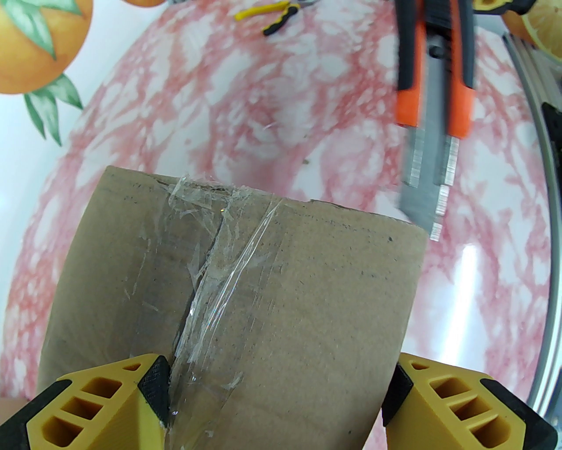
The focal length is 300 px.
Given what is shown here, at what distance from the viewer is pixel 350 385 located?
0.235 ft

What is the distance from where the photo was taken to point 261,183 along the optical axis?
0.936 feet

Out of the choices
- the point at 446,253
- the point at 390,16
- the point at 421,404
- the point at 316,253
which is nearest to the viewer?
the point at 421,404

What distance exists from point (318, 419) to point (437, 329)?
0.192 m

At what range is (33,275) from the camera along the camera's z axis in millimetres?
310

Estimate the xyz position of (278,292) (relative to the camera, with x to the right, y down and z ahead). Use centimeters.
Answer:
(0.1, 1.9, 8.5)

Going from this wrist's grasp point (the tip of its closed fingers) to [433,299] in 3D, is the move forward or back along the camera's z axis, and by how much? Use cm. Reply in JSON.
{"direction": "forward", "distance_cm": 12.9}

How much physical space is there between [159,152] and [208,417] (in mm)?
312

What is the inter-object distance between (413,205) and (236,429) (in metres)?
0.094

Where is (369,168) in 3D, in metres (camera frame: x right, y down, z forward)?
(0.091, -0.056, 0.271)

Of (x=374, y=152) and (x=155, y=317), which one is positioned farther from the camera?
(x=374, y=152)

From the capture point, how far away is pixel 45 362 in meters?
0.089

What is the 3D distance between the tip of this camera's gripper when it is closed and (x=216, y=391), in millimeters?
19

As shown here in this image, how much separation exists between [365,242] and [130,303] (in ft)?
0.267

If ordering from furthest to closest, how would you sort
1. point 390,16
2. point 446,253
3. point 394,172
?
point 390,16 → point 394,172 → point 446,253

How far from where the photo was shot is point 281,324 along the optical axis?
81 mm

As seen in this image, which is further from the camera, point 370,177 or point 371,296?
point 370,177

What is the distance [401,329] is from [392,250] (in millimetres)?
23

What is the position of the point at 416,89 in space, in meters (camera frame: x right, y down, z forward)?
(0.048, -0.047, 0.084)

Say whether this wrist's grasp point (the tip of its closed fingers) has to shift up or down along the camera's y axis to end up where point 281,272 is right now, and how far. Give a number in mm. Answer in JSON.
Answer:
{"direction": "up", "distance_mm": 32}

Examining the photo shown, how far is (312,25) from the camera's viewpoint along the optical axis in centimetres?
36.5

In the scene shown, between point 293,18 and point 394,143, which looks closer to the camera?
point 394,143

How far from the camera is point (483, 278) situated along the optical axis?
215 mm

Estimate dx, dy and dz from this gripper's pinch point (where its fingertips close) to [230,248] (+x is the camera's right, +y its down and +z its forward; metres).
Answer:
(-0.009, -0.039, 0.002)

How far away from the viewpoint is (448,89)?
0.270 ft

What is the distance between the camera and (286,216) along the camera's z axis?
0.093 meters

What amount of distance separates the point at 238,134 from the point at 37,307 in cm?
35.8
